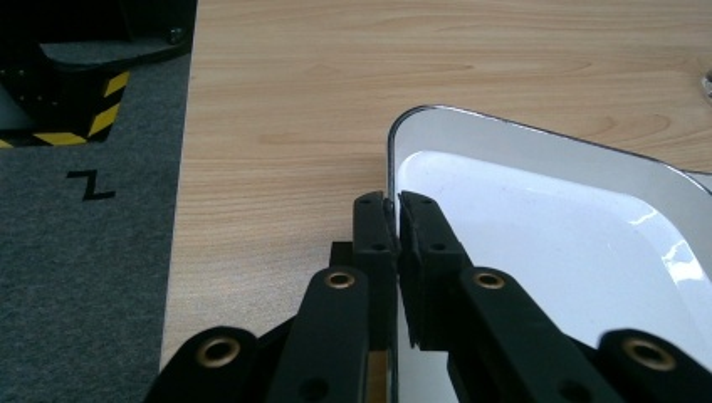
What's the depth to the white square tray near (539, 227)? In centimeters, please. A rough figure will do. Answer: 17
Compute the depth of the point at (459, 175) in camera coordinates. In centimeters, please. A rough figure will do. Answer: 18
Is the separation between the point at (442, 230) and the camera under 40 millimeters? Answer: no
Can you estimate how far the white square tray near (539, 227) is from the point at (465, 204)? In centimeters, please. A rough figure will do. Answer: 4
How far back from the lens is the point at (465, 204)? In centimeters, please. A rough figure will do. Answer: 17
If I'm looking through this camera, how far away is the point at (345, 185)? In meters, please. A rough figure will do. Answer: 0.17
